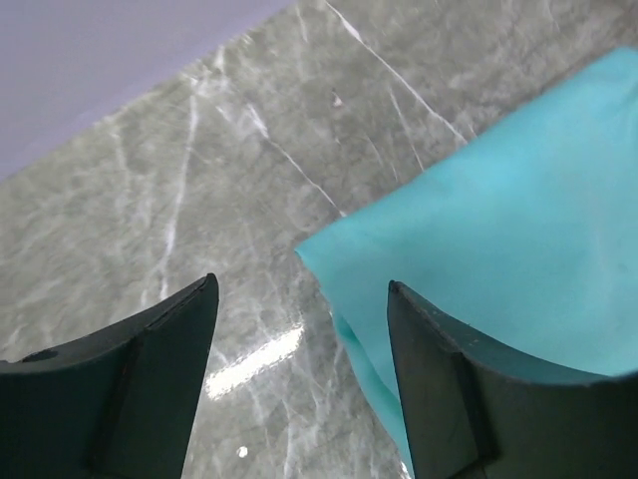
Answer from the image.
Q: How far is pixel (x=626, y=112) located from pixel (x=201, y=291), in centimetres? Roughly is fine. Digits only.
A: 26
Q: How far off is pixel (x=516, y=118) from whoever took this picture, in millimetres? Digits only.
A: 242
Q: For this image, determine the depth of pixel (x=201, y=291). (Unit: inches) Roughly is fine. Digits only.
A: 5
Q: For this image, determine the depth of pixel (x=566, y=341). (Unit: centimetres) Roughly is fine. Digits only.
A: 21
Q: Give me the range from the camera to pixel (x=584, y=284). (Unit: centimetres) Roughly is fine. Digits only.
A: 21
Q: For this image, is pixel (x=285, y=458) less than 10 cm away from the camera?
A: no
